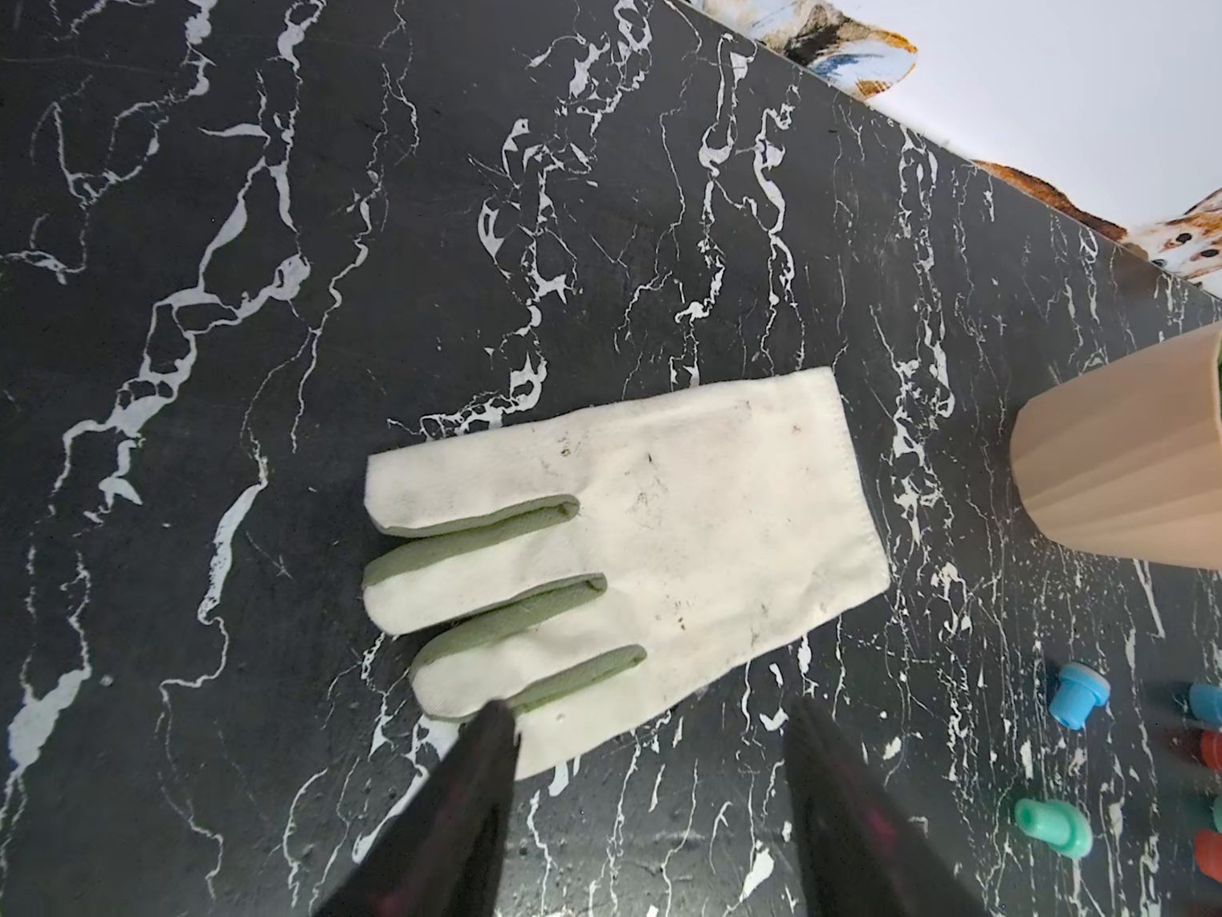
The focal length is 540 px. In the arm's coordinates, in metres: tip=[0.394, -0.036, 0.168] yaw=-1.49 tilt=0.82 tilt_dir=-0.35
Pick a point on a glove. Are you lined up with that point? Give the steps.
Glove: pixel (638, 540)
Where the gripper would land if lowered vertically: (513, 643)
Gap right in the image ~ 0.056 m
Gap up in the image ~ 0.040 m
Image right, in the arm's axes = (cos(yaw), sin(yaw)) = (cos(-1.49), sin(-1.49)) = (0.081, -0.997)
Image up, in the arm's axes = (-sin(yaw), cos(yaw)) = (0.997, 0.081)
Move = gap right * image right + gap up * image up = 0.056 * (0.081, -0.997) + 0.040 * (0.997, 0.081) = (0.044, -0.053) m
New position = tip + move = (0.394, -0.036) + (0.044, -0.053) = (0.438, -0.089) m
Length of the move = sqrt(0.044**2 + (-0.053)**2) = 0.069 m
Lined up (within 0.02 m)? 0.069 >= 0.02, so no
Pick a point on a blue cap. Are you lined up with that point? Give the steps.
Blue cap: pixel (1083, 694)
Where the gripper would land if lowered vertically: (513, 643)
Gap right in the image ~ 0.361 m
Gap up in the image ~ -0.044 m
Image right, in the arm's axes = (cos(yaw), sin(yaw)) = (cos(-1.49), sin(-1.49)) = (0.081, -0.997)
Image up, in the arm's axes = (-sin(yaw), cos(yaw)) = (0.997, 0.081)
Move = gap right * image right + gap up * image up = 0.361 * (0.081, -0.997) + (-0.044) * (0.997, 0.081) = (-0.015, -0.363) m
New position = tip + move = (0.394, -0.036) + (-0.015, -0.363) = (0.379, -0.399) m
Length of the move = sqrt((-0.015)**2 + (-0.363)**2) = 0.363 m
Lined up (within 0.02 m)? 0.363 >= 0.02, so no
